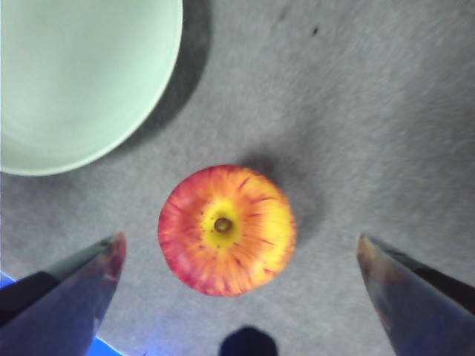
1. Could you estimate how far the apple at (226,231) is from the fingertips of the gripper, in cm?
~3.1 centimeters
